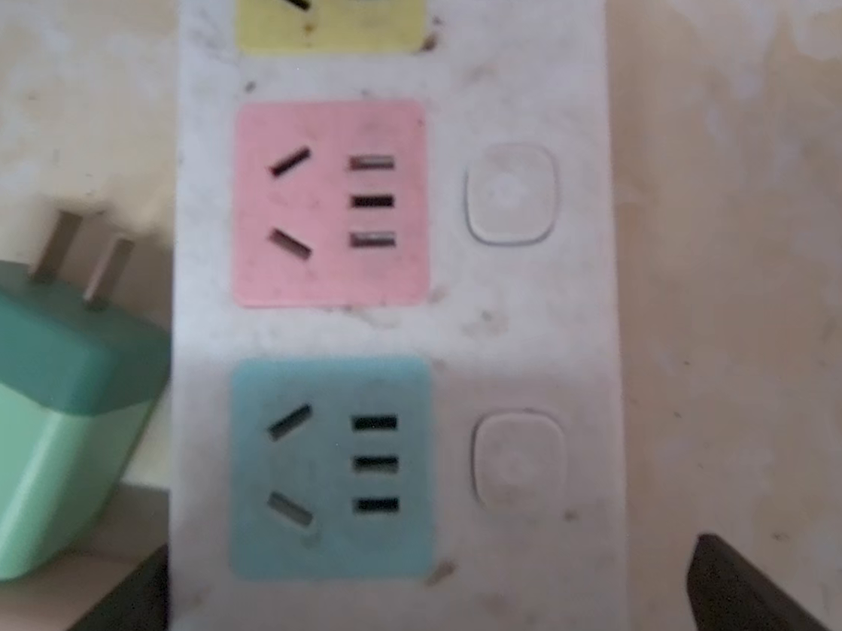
Q1. Scanning this photo from top to bottom, which do you reach first, the power strip at column 398, row 515 or the teal cube plug at column 16, row 383?
A1. The teal cube plug.

Q2. If the photo is rotated 90 degrees clockwise, which ends up farther left: the power strip at column 398, row 515 or the teal cube plug at column 16, row 383?
A2. The power strip.

Q3. Where would the teal cube plug at column 16, row 383 land, bottom or top, once the image is given a quarter-turn clockwise?
A3. Top.

Q4. If this photo were rotated 180 degrees, which side of the teal cube plug at column 16, row 383 would the power strip at column 398, row 515 be on: left or right?
A4. Left.

